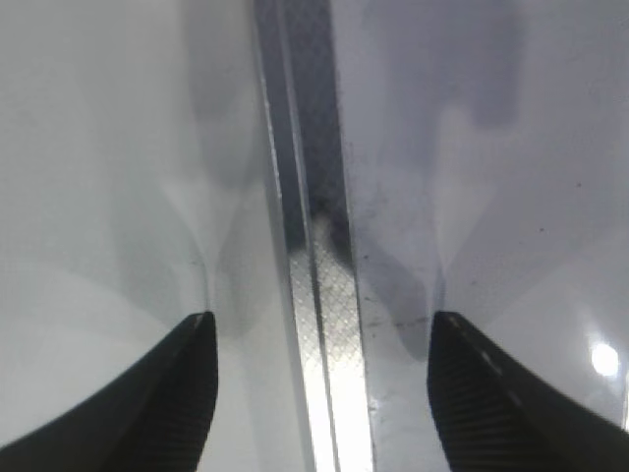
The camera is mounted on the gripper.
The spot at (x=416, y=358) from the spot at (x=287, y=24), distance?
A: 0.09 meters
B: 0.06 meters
A
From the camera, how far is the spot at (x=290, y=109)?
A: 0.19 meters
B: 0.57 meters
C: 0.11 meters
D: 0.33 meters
C
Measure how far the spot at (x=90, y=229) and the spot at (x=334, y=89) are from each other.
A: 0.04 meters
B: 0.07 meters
B
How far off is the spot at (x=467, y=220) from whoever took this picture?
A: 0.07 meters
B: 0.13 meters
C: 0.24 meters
B
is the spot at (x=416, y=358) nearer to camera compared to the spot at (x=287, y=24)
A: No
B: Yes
A
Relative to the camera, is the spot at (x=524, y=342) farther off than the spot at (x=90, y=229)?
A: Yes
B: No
A
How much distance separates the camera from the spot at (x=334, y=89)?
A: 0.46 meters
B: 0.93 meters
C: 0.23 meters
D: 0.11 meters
D
